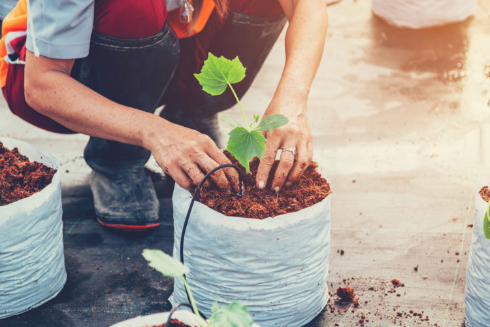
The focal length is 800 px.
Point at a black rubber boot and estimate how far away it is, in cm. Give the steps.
Pixel: (136, 91)
Edges: (121, 228), (130, 40)
Span in pixels = √((130 - 121)² + (228 - 40)²) = 188 px
Real span ≈ 38.9 cm
Depth = focal length · real span / span in pixels = 800 · 38.9 / 188 = 165.5 cm
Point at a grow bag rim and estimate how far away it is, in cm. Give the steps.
Pixel: (255, 221)
Edges: (172, 201), (327, 209)
Span in pixels = √((327 - 172)² + (209 - 201)²) = 155 px
Real span ≈ 25.7 cm
Depth = focal length · real span / span in pixels = 800 · 25.7 / 155 = 132.6 cm
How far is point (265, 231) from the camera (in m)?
1.323
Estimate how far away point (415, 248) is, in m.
1.661
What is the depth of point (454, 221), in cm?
173.6
